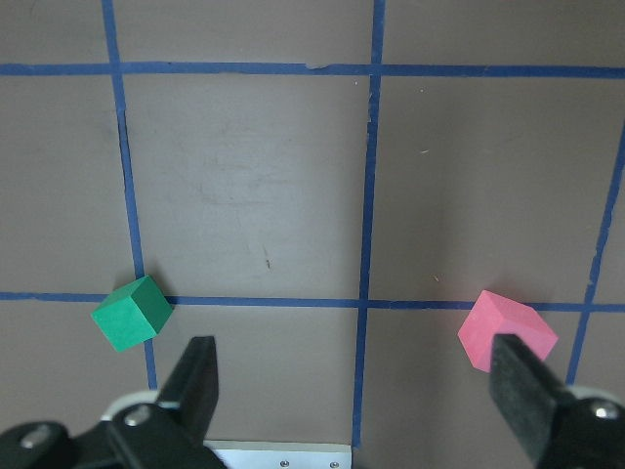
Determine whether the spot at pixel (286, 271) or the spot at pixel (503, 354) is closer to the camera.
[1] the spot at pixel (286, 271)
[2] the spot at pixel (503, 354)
[2]
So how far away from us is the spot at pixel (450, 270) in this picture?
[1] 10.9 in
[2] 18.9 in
[2]
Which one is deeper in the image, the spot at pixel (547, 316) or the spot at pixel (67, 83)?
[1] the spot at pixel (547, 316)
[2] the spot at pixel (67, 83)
[1]
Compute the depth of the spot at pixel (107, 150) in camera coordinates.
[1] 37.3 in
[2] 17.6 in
[2]
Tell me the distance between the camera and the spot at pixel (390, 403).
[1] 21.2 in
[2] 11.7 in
[1]
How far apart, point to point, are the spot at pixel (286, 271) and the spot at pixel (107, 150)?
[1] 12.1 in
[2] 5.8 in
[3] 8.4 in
[3]
